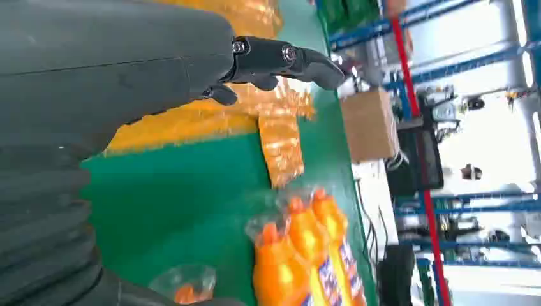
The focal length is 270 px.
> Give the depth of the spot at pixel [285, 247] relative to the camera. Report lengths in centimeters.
35.7 cm.
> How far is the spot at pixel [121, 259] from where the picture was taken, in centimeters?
22.6 cm.
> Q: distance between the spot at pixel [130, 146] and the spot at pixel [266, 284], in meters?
0.226 m.
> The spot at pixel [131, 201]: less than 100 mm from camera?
No.
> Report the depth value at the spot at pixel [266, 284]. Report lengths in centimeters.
33.9 cm.
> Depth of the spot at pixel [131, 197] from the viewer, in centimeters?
24.3 cm.
